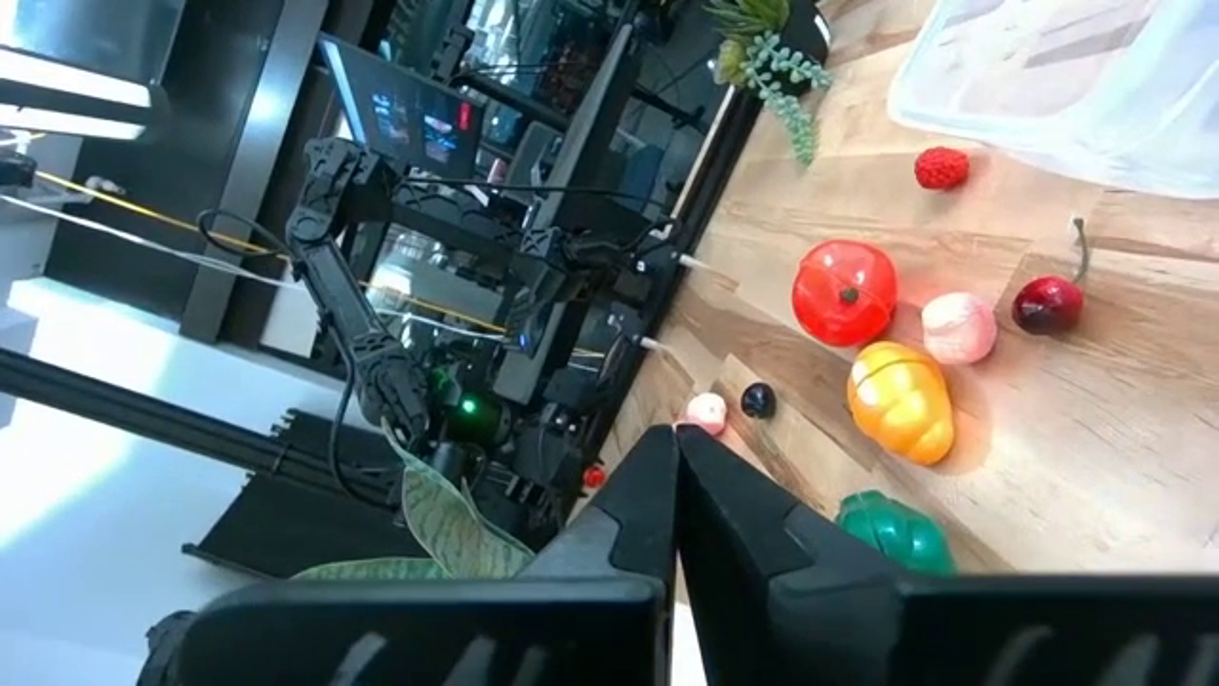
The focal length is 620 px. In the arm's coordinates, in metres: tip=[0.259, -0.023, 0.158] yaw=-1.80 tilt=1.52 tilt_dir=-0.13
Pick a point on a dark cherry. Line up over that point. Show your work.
Dark cherry: at (759, 403)
Spot straight below the gripper: right of the image
Error right in the image: about -0.110 m
Error up in the image: about 0.273 m
Image right, in the arm's axes = (cos(yaw), sin(yaw)) = (cos(-1.80), sin(-1.80)) = (-0.227, -0.974)
Image up, in the arm's axes = (-sin(yaw), cos(yaw)) = (0.974, -0.227)
Move = error right * image right + error up * image up = -0.110 * (-0.227, -0.974) + 0.273 * (0.974, -0.227) = (0.291, 0.045) m
New position = tip + move = (0.259, -0.023) + (0.291, 0.045) = (0.550, 0.022) m
Length of the move = sqrt(0.291^2 + 0.045^2) = 0.294 m
Already lined up (within 0.02 m)? 0.294 >= 0.02, so no
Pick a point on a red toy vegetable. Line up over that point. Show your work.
Red toy vegetable: at (844, 292)
Spot straight below the gripper: right of the image
Error right in the image: about -0.006 m
Error up in the image: about 0.223 m
Image right, in the arm's axes = (cos(yaw), sin(yaw)) = (cos(-1.80), sin(-1.80)) = (-0.227, -0.974)
Image up, in the arm's axes = (-sin(yaw), cos(yaw)) = (0.974, -0.227)
Move = error right * image right + error up * image up = -0.006 * (-0.227, -0.974) + 0.223 * (0.974, -0.227) = (0.219, -0.045) m
New position = tip + move = (0.259, -0.023) + (0.219, -0.045) = (0.478, -0.068) m
Length of the move = sqrt(0.219^2 + (-0.045)^2) = 0.224 m
Already lined up (within 0.02 m)? 0.224 >= 0.02, so no
